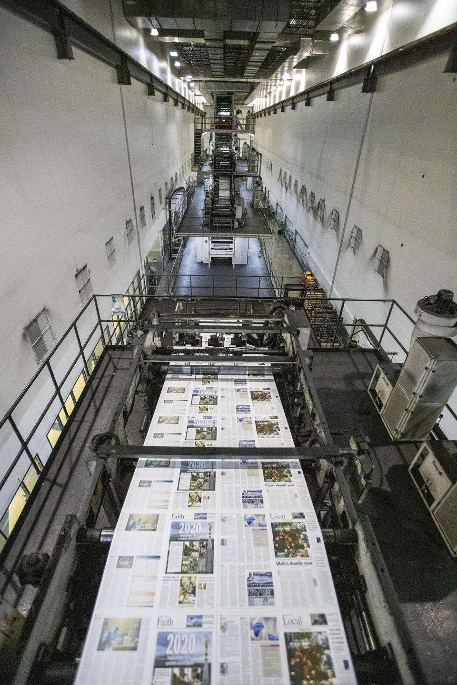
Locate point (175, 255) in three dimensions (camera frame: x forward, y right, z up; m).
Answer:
(16.91, -2.79, 4.61)

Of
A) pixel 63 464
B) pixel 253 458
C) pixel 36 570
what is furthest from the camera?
pixel 63 464

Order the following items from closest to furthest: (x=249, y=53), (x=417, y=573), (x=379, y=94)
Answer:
(x=417, y=573) < (x=379, y=94) < (x=249, y=53)

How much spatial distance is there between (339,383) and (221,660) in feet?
13.7

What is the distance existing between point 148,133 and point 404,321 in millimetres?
10555

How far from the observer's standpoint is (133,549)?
7.09ft

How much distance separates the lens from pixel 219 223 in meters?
13.6

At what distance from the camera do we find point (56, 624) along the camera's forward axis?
182 centimetres

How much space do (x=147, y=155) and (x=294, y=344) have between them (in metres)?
10.2

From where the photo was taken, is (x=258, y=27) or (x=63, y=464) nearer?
(x=63, y=464)

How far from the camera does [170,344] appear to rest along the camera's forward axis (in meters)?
5.45

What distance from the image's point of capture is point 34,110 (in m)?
4.38

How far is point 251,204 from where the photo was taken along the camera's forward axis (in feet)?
58.9

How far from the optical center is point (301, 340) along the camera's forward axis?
4074 millimetres

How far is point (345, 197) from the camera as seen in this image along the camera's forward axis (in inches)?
362

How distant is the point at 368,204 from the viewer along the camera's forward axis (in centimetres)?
778

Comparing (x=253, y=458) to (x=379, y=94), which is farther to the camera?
(x=379, y=94)

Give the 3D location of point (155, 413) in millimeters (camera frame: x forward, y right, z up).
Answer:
(3287, -754, -729)

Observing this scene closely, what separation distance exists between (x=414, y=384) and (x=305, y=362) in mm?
1434

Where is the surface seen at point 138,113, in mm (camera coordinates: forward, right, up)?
(9727, -2754, 6983)

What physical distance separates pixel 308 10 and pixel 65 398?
36.8 ft

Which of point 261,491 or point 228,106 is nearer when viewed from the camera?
point 261,491

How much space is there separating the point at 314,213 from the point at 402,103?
21.2 feet
